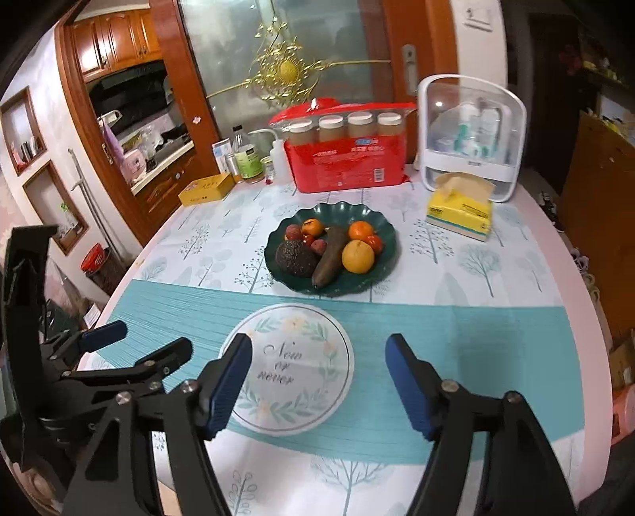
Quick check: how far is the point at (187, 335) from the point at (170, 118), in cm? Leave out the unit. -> 249.7
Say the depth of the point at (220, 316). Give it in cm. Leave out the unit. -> 39.3
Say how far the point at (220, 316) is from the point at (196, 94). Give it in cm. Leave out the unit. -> 74.3
